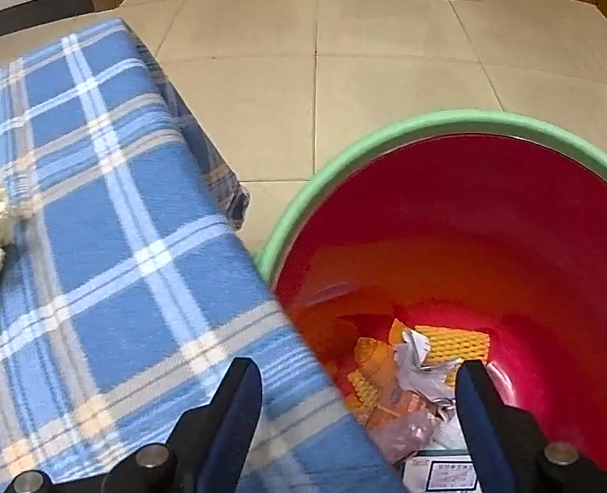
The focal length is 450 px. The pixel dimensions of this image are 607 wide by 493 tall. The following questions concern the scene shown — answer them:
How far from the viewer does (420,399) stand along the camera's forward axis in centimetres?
35.3

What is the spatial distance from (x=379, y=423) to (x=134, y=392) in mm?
238

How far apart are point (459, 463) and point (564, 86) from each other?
50.95 inches

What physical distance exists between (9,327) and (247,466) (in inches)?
4.58

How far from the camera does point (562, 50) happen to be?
1.30 meters

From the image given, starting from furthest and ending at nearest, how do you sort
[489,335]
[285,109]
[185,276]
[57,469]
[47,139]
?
[285,109] > [489,335] > [47,139] > [185,276] > [57,469]

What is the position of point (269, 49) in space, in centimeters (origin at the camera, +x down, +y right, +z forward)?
(-58.9, -11.3, 125.7)

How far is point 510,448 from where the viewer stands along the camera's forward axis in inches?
2.97

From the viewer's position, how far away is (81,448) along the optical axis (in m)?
0.13

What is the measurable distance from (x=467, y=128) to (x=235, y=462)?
221 mm

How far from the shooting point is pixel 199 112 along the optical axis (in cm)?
109.9

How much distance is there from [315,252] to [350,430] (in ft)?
0.47

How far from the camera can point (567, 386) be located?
0.32 metres

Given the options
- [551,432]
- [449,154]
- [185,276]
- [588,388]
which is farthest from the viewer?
[551,432]

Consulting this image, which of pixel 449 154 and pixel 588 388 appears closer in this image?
pixel 449 154

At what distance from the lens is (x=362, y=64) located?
47.21 inches

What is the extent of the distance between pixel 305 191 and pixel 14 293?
0.15 meters

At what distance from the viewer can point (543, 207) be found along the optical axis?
0.27 m

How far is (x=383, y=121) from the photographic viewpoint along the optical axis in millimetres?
1055

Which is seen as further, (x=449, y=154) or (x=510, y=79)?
(x=510, y=79)

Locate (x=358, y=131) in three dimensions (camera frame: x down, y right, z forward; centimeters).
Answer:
(-27.4, 12.6, 103.8)

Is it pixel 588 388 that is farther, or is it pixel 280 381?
pixel 588 388

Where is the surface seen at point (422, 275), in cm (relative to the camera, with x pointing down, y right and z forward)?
(2.5, 10.0, 37.1)
